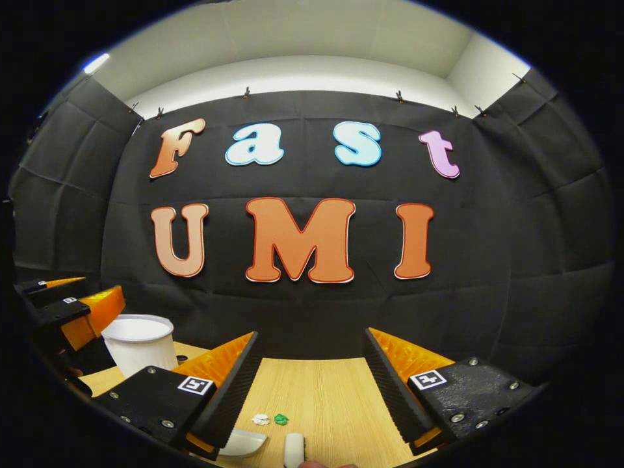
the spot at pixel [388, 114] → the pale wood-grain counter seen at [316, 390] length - 110.5 cm
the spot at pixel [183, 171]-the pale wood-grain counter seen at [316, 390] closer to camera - the pale wood-grain counter seen at [316, 390]
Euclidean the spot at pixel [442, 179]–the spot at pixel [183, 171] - 94.5 cm
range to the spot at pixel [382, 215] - 63.1 cm
